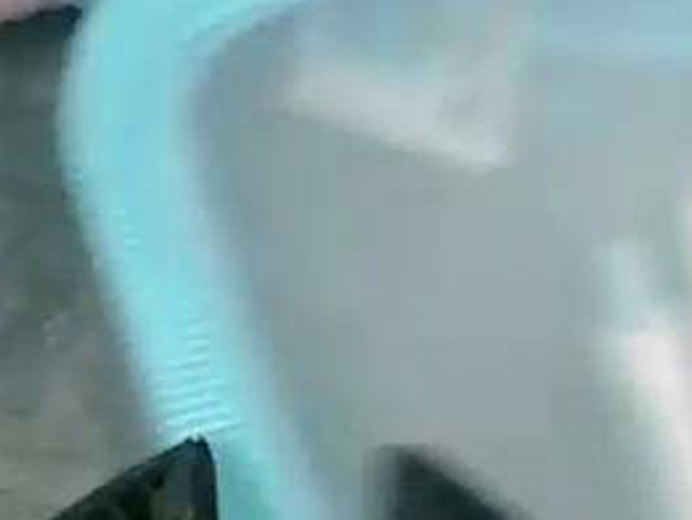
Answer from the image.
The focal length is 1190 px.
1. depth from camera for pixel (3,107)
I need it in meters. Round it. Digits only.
0.14
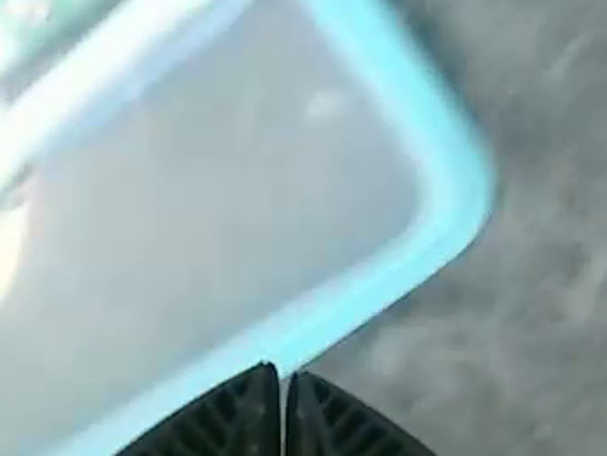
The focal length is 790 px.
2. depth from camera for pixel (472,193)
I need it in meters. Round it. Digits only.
0.20
